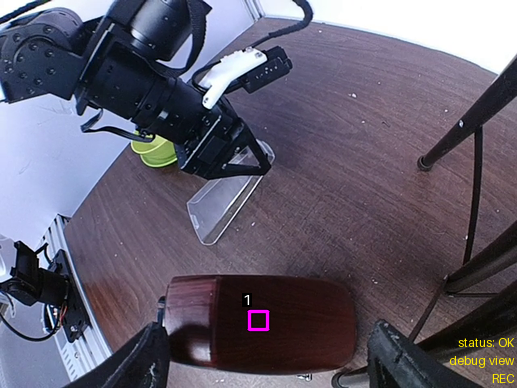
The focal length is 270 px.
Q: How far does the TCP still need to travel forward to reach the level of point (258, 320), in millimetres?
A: Approx. 16 mm.
